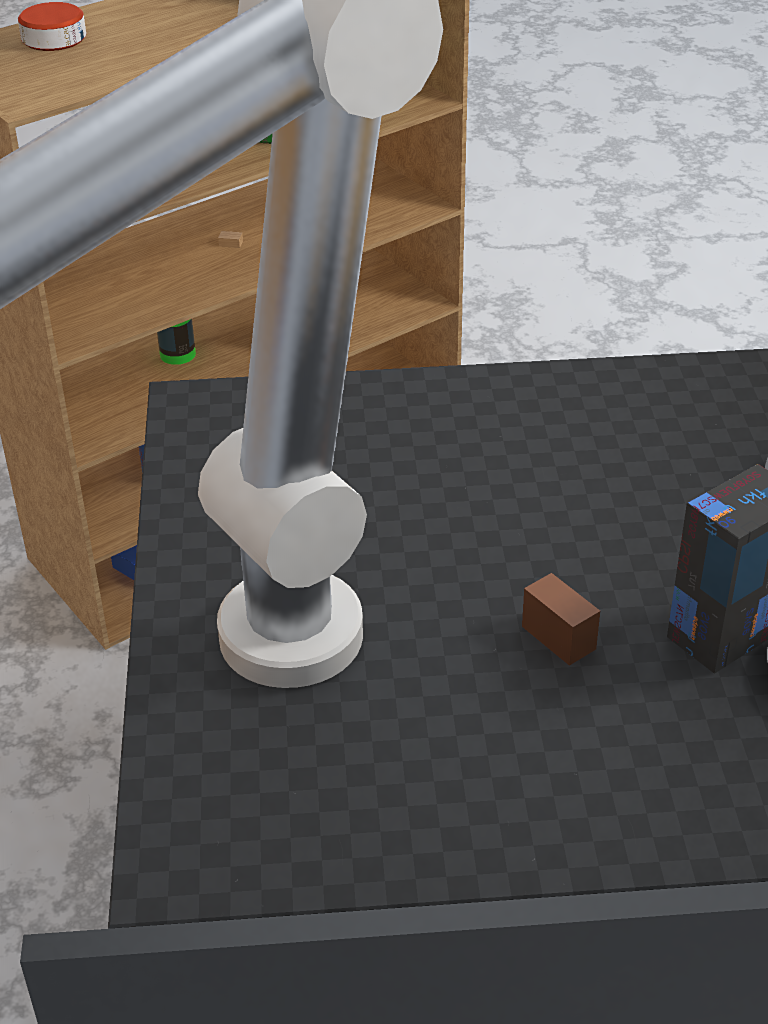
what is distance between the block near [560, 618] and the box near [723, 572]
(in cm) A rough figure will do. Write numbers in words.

Sixteen centimetres.

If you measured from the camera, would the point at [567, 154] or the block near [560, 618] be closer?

The block near [560, 618].

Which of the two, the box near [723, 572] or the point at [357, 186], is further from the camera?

The box near [723, 572].

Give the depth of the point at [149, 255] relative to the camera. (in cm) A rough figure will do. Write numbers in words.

Two hundred twenty-six centimetres.

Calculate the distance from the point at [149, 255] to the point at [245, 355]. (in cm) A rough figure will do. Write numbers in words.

Twenty-two centimetres.

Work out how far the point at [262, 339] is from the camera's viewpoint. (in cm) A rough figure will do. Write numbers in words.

One hundred twenty-seven centimetres.

